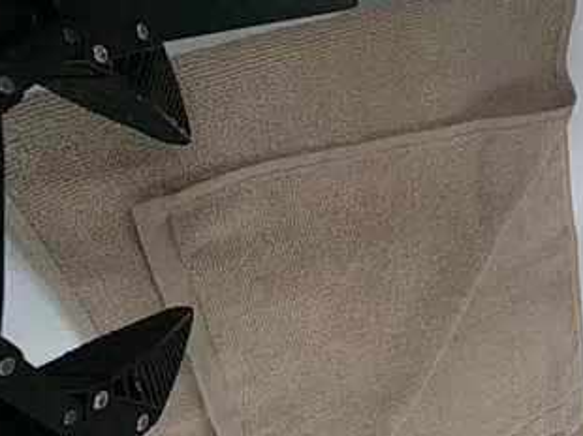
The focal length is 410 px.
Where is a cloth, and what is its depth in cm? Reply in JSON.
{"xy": [354, 222], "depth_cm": 23.9}
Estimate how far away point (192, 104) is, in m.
0.192
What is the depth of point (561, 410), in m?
0.379
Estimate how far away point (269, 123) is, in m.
0.209
